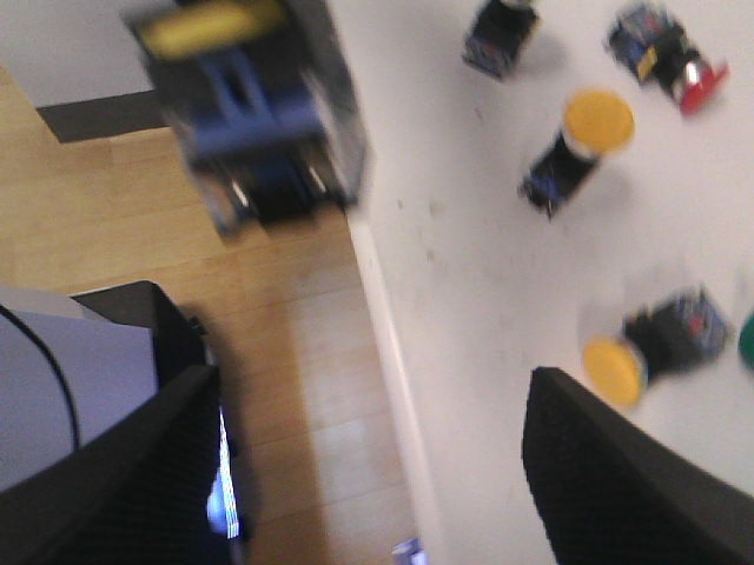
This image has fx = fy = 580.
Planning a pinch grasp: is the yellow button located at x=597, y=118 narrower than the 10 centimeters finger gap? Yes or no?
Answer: yes
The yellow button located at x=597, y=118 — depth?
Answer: 32.6 centimeters
